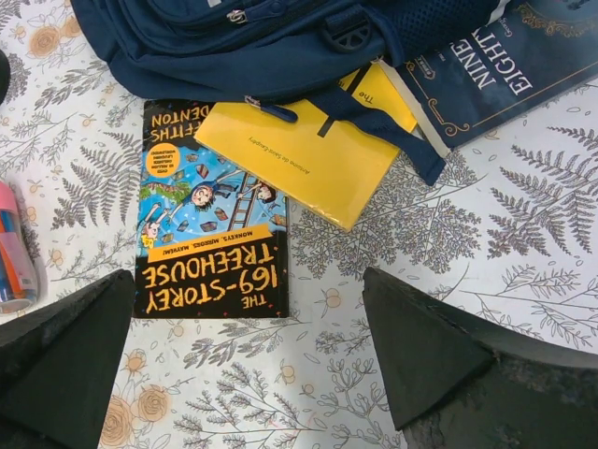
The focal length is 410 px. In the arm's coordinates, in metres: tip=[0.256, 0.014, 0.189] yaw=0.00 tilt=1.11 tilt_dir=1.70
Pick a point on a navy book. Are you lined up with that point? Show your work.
Navy book: at (522, 56)
Where the gripper would land, going straight down: (310, 301)
Gap right in the image ≈ 0.166 m
Gap up in the image ≈ 0.173 m
Image right, in the arm's axes = (cos(yaw), sin(yaw)) = (cos(0.00), sin(0.00)) = (1.000, 0.000)
Image up, in the arm's axes = (-sin(yaw), cos(yaw)) = (0.000, 1.000)
Move = gap right × image right + gap up × image up = 0.166 × (1.000, 0.000) + 0.173 × (0.000, 1.000) = (0.166, 0.173) m
Target = tip + move = (0.256, 0.014) + (0.166, 0.173) = (0.422, 0.187) m
Length of the move = √(0.166² + 0.173²) = 0.240 m
Lined up (within 0.02 m)? 0.240 ≥ 0.02, so no
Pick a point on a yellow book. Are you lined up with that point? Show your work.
Yellow book: at (307, 154)
Where the gripper would land, going straight down: (310, 301)
Gap right in the image ≈ 0.006 m
Gap up in the image ≈ 0.112 m
Image right, in the arm's axes = (cos(yaw), sin(yaw)) = (cos(0.00), sin(0.00)) = (1.000, 0.000)
Image up, in the arm's axes = (-sin(yaw), cos(yaw)) = (0.000, 1.000)
Move = gap right × image right + gap up × image up = 0.006 × (1.000, 0.000) + 0.112 × (0.000, 1.000) = (0.006, 0.112) m
Target = tip + move = (0.256, 0.014) + (0.006, 0.112) = (0.262, 0.126) m
Length of the move = √(0.006² + 0.112²) = 0.112 m
Lined up (within 0.02 m)? 0.112 ≥ 0.02, so no
